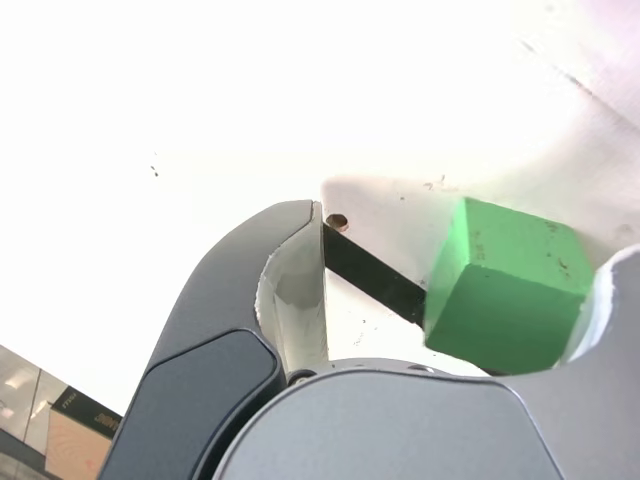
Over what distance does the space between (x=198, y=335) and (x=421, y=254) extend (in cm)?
11.0

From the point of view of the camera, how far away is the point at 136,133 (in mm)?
167

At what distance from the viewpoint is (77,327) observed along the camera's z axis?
277 mm

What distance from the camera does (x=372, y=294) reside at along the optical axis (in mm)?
181

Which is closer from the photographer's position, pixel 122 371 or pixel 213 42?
pixel 213 42

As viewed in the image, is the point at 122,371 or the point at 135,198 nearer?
the point at 135,198

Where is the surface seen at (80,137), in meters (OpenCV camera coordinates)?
(-0.108, -0.047, 0.177)

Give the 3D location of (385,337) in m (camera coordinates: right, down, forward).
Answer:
(0.034, 0.048, 0.195)

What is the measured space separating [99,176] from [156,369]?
15.2cm

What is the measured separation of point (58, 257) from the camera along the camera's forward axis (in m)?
0.23

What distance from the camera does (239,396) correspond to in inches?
2.47

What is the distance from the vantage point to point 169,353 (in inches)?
2.79

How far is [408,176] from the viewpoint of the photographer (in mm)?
144

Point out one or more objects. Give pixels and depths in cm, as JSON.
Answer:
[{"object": "green cube", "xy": [505, 290], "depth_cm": 11.3}]

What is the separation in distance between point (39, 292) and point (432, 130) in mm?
275

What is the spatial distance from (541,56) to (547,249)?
0.189ft

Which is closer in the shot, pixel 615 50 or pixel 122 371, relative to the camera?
pixel 615 50

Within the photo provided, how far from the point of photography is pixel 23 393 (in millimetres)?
1598
